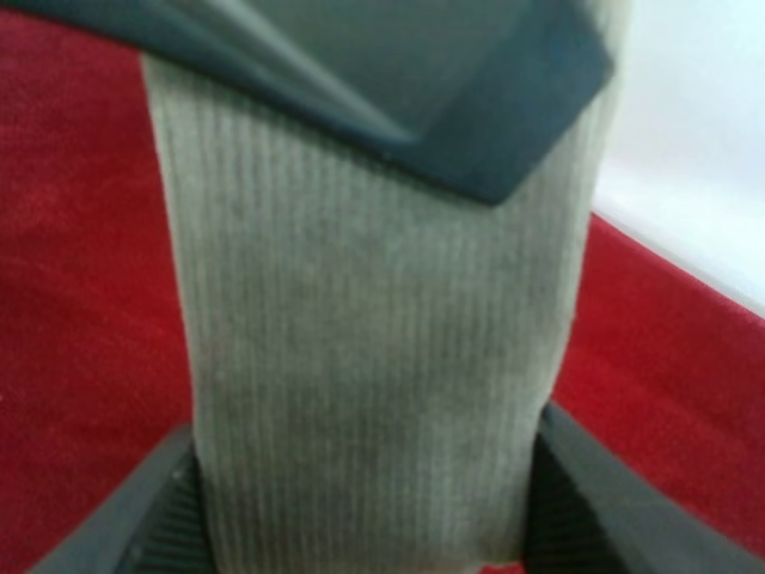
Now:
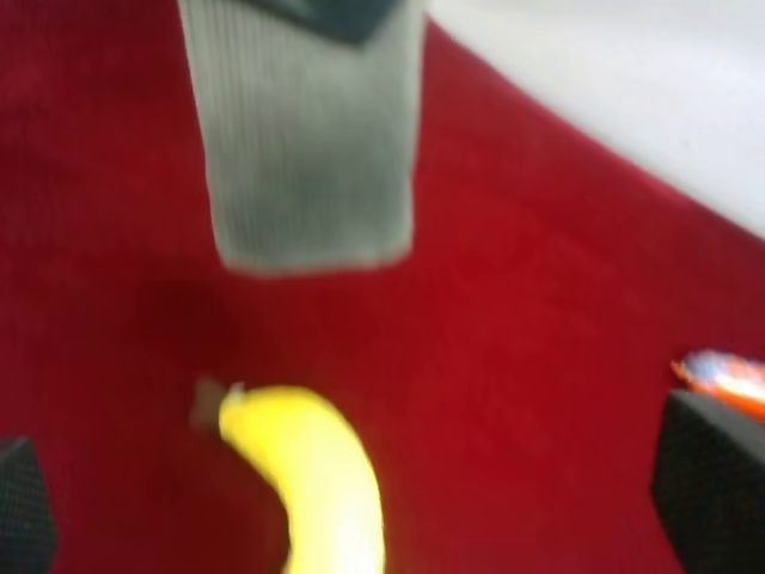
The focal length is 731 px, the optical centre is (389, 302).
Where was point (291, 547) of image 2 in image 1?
out of view
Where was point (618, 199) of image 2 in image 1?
[736, 351]
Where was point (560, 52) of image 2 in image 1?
[654, 178]
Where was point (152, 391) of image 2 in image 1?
out of view
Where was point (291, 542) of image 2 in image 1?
out of view
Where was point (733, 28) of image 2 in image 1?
out of view
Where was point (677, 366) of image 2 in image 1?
out of view
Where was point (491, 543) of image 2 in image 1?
out of view
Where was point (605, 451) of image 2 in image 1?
out of view
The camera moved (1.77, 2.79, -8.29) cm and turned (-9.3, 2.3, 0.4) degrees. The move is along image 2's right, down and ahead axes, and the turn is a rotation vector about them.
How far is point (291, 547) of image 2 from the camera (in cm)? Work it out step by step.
In image 1: out of view, so can't triangulate
Depth ~ 37.5 cm
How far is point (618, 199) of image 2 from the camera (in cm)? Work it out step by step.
In image 1: (736, 351)
Lens distortion: small
With the camera's turn undone = (736, 351) rotated by (9.3, -2.3, -0.4) degrees = (701, 230)
Disparity in x = 701 - 618 = 83 px
Pixels from centre = 701 - 389 = 312 px
Depth = (focal length * move right - pixels from centre * move ahead) / disparity = (731 * 1.77 - 312 * (-8.29)) / 83 = (1293.87 - (-2586.48)) / 83 = 3880.35 / 83 = 46.8 cm
